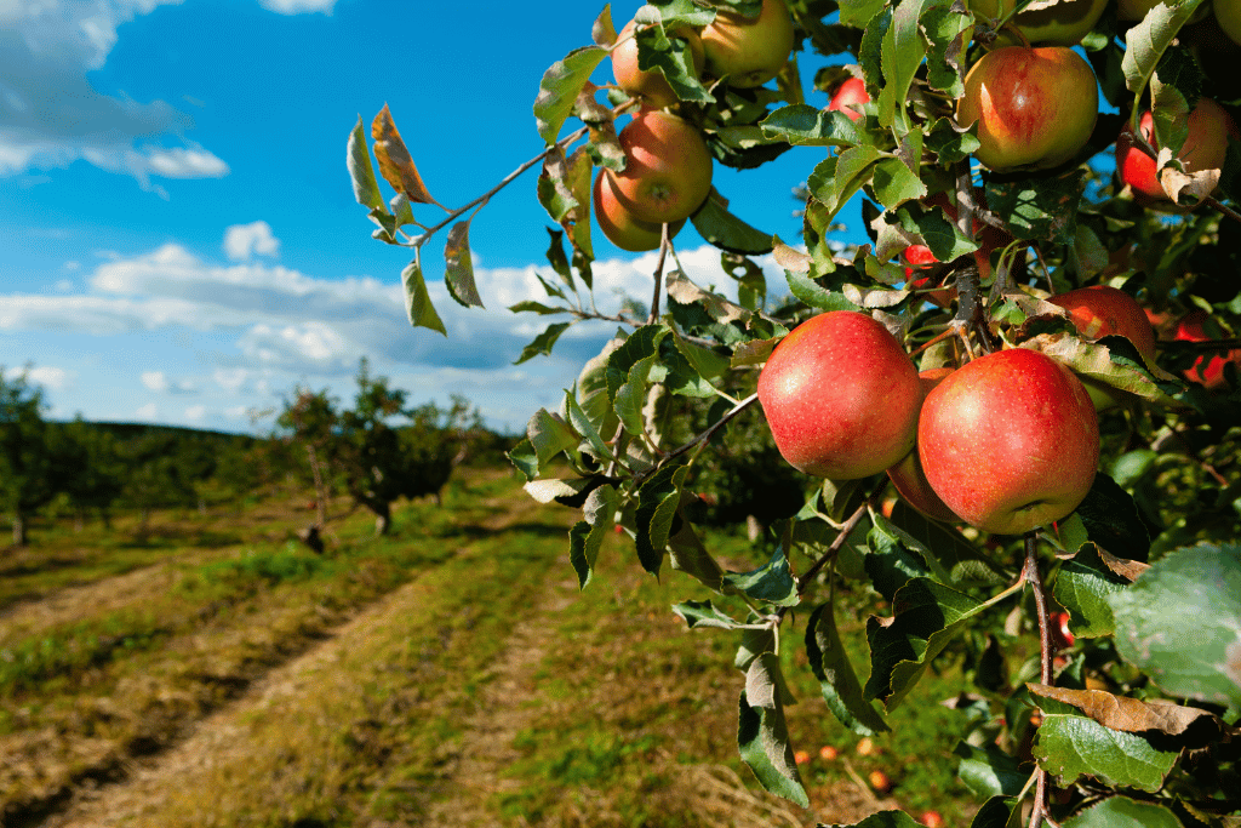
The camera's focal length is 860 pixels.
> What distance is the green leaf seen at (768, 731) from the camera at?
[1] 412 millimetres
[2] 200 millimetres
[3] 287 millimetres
1
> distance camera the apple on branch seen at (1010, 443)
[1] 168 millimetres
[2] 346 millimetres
2
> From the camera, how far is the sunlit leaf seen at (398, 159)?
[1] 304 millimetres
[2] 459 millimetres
2
